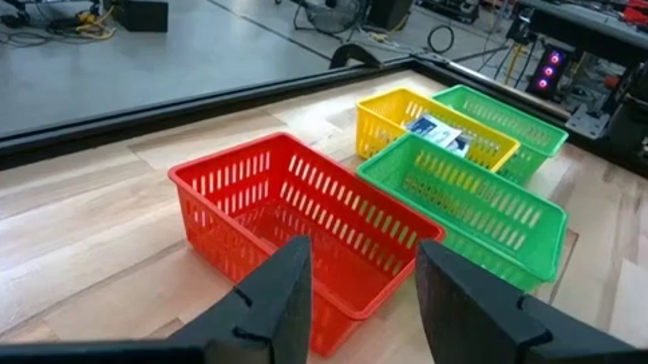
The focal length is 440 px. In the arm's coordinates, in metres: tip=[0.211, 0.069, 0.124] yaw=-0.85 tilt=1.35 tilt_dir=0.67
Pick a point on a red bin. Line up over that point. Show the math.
Red bin: at (299, 224)
Going straight down, the gripper lands: below the picture
Error right in the picture ≈ -0.001 m
Error up in the picture ≈ 0.205 m
Picture right, in the arm's axes = (cos(yaw), sin(yaw)) = (cos(-0.85), sin(-0.85)) = (0.660, -0.751)
Picture up, in the arm's axes = (-sin(yaw), cos(yaw)) = (0.751, 0.660)
Move = error right * picture right + error up * picture up = -0.001 * (0.660, -0.751) + 0.205 * (0.751, 0.660) = (0.153, 0.136) m
Goal = tip + move = (0.211, 0.069) + (0.153, 0.136) = (0.364, 0.205) m
Length of the move = sqrt(0.153^2 + 0.136^2) = 0.205 m
Lined up to begin with (within 0.02 m)? 0.205 >= 0.02, so no
